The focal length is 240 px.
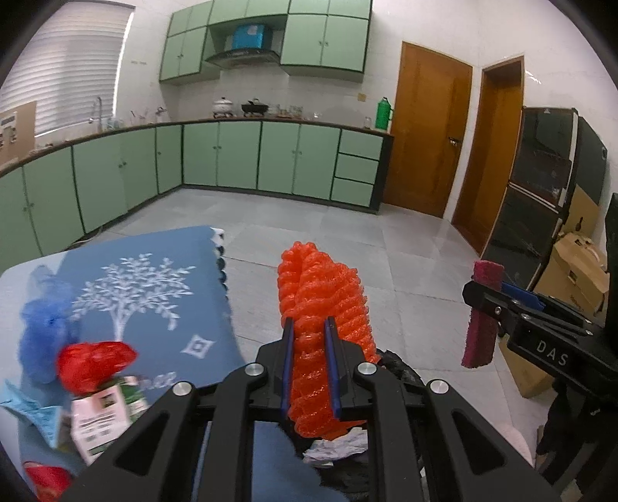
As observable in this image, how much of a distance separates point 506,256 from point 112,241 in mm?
1602

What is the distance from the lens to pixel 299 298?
0.406ft

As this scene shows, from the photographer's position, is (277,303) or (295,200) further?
(295,200)

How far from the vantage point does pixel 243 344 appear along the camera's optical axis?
79.9 cm

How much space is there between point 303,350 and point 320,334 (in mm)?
11

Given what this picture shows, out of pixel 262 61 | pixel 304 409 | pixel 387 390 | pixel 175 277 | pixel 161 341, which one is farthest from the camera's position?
pixel 262 61

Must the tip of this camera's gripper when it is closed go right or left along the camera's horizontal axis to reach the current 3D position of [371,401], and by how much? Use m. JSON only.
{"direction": "right", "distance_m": 0.020}

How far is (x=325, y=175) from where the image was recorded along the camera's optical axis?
2045mm

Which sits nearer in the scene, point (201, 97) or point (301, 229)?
point (301, 229)

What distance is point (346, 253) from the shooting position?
4.766 feet

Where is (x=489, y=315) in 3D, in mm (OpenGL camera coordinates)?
(125, -37, -126)

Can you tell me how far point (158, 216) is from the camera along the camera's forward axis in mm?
1637

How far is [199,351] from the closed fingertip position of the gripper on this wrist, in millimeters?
137

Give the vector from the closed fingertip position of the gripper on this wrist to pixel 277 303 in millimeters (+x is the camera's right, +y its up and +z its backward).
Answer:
(-136, -143, -878)

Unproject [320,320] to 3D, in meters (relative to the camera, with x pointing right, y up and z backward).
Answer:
(0.006, -0.028, -0.114)

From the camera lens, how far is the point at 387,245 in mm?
1619

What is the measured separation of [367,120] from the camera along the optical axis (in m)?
1.814

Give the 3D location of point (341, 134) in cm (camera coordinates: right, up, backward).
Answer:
(27.9, 110.7, -182.7)

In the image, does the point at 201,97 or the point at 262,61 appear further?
the point at 201,97

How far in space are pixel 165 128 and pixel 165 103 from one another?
79.5cm

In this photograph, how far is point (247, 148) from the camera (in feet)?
6.622

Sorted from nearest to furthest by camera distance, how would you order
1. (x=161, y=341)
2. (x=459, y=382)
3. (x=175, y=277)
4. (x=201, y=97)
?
1. (x=161, y=341)
2. (x=175, y=277)
3. (x=459, y=382)
4. (x=201, y=97)

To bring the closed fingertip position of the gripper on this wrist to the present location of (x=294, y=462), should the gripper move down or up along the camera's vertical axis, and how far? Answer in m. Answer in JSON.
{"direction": "down", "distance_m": 0.121}

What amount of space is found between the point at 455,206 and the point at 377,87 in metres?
1.595

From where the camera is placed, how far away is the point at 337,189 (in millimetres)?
2090

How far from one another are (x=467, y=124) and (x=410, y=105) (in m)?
0.725

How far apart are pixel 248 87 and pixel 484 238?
3033 millimetres
